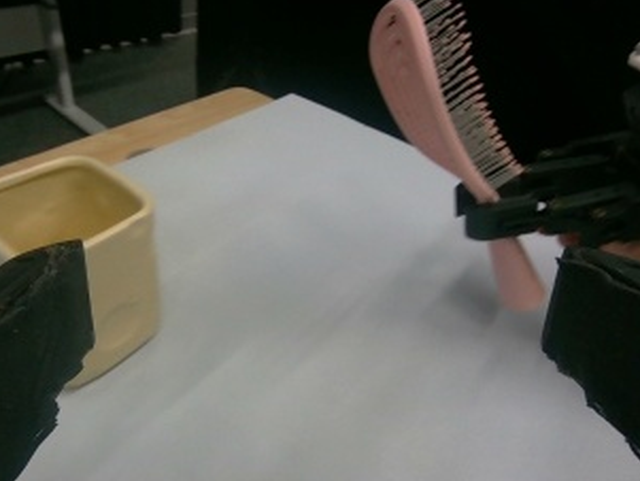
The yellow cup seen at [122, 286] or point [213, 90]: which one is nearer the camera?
the yellow cup seen at [122, 286]
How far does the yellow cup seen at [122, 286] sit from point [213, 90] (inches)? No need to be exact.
~57 in
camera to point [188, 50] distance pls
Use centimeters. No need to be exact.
~236 cm
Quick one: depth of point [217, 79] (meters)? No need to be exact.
~1.52 m
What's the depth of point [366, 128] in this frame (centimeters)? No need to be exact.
~61 cm
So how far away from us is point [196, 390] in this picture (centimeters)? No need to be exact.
~29 cm
